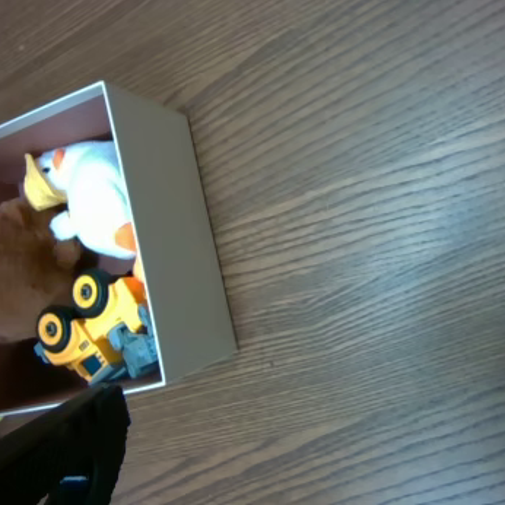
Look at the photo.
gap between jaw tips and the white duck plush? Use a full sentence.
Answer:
Distance from the claw tips to the white duck plush is estimated at 30.7 centimetres.
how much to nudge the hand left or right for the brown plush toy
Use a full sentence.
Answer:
The arm's lateral step to align the jaws with the brown plush toy is 22.8 centimetres left.
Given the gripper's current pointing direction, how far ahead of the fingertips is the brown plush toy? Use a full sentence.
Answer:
Along where the gripper points, the separation between its tips and the brown plush toy is 23.0 centimetres.
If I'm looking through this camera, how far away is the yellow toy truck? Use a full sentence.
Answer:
The depth at the yellow toy truck is 33.4 centimetres.
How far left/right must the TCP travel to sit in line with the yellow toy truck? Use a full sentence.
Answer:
Compared with the fingertips, the yellow toy truck sits off to the side by 16.0 centimetres left.
